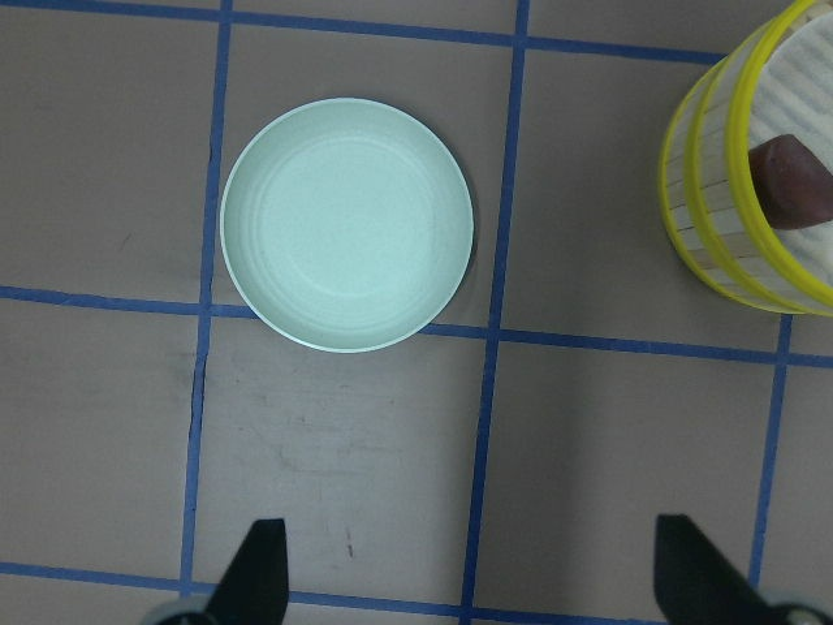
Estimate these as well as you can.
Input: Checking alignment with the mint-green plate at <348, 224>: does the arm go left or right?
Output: Left
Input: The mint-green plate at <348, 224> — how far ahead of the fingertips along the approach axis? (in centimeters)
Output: 35 cm
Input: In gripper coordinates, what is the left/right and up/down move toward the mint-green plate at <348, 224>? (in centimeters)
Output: Left by 7 cm and up by 10 cm
